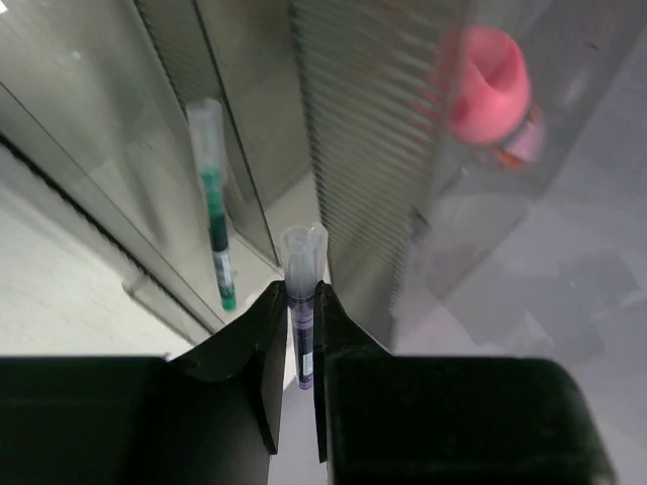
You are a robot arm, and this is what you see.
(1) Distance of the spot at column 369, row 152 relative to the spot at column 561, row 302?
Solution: 16.9in
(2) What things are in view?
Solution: Black gripper fingers, purple and green pen-like objects, ridged clear panels, a rounded pink object
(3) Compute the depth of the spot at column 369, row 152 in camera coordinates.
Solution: Somewhere near 5.4in.
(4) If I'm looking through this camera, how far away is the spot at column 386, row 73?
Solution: About 4.2in from the camera.
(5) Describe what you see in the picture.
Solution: My black gripper fingers are around a purple pen-like object with a clear end, with a similar green one lying near ridged, see-through panels and a rounded pink object at the upper right.
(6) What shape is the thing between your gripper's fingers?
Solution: It is long, thin and roughly cylindrical.
